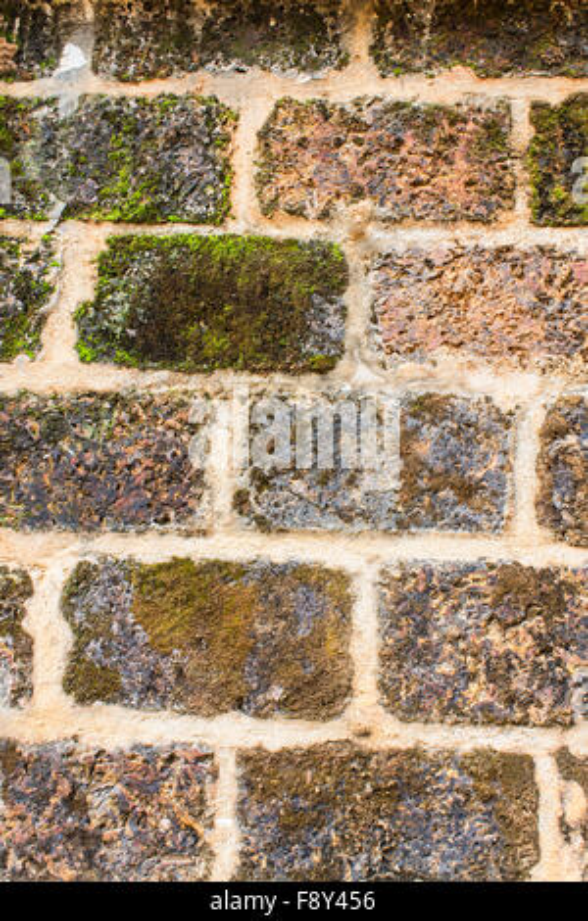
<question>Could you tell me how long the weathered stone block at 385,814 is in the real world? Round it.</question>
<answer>35 cm</answer>
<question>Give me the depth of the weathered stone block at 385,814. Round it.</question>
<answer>125 cm</answer>
